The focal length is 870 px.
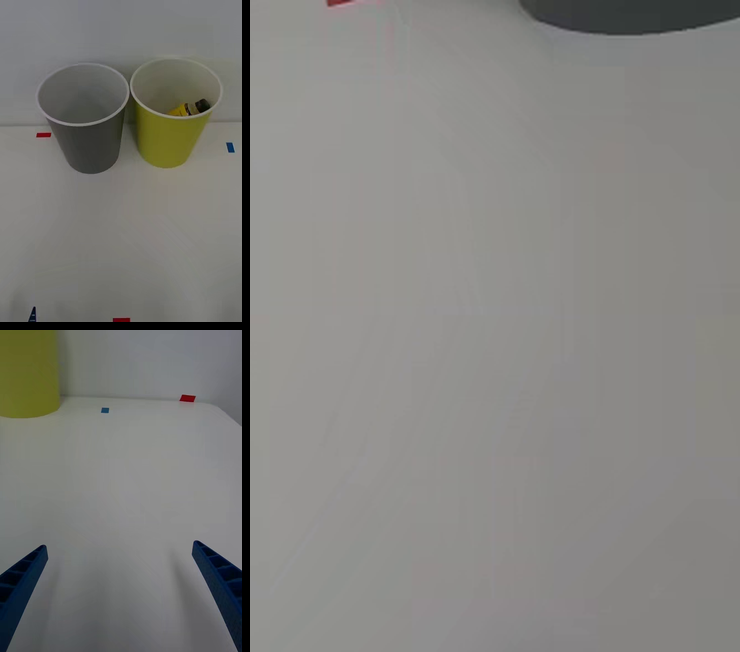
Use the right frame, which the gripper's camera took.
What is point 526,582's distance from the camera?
20.5 centimetres

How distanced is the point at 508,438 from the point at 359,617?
0.066 m

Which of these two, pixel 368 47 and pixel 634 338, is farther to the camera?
pixel 368 47

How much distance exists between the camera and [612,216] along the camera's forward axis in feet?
1.038

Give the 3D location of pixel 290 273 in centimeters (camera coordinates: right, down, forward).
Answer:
(-7.4, -1.8, 32.5)

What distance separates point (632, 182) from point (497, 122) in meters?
0.080

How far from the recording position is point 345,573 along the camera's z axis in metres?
0.217

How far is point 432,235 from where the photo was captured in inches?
12.90

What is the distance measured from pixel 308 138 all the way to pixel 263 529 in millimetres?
221

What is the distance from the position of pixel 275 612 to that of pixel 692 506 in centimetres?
10.8

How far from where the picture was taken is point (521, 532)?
8.52 inches

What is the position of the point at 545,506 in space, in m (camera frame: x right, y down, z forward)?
(0.013, 0.047, 0.222)

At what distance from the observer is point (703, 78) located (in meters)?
0.381

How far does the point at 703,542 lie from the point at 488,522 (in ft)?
0.180

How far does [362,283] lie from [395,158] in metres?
0.083

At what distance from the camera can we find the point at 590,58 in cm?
41.5

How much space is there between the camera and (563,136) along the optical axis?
365 millimetres

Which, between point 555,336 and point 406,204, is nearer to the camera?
point 555,336

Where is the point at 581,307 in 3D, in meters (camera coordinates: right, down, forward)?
(0.028, -0.005, 0.280)

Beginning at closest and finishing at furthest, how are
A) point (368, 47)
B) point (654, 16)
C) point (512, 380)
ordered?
point (512, 380)
point (654, 16)
point (368, 47)

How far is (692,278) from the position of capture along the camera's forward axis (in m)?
0.282

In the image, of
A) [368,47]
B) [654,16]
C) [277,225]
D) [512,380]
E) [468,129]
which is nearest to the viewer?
[512,380]

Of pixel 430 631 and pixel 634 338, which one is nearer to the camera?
pixel 430 631
